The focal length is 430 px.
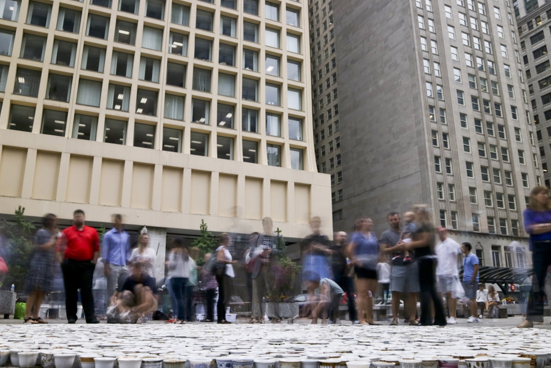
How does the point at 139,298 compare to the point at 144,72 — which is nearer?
the point at 139,298

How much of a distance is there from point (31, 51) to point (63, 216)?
474 inches

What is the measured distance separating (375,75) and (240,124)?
86.7ft

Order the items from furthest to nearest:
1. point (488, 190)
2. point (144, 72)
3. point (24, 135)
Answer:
point (488, 190) > point (144, 72) > point (24, 135)

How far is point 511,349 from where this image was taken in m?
2.94

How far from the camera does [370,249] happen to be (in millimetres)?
8076

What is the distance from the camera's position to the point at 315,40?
221 ft

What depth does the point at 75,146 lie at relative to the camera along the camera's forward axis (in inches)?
1058

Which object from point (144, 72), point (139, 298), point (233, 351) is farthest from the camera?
point (144, 72)

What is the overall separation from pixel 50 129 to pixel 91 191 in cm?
537

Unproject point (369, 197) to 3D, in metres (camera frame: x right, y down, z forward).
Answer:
(10.94, 1.57, 50.67)

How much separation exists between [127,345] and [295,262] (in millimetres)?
30217

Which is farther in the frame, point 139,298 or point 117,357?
point 139,298

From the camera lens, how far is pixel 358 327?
23.2 feet

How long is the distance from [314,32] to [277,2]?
1257 inches

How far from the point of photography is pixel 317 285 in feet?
29.2

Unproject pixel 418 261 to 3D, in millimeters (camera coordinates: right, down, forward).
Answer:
(2393, 1301, 7328)

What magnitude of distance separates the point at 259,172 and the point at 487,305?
63.6ft

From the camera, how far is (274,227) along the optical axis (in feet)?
101

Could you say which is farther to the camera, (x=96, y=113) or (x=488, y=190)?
(x=488, y=190)

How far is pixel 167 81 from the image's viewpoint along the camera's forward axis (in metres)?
31.7

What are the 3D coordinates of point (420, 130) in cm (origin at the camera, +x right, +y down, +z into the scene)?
(1507, -560, 4585)

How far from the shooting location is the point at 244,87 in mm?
34020
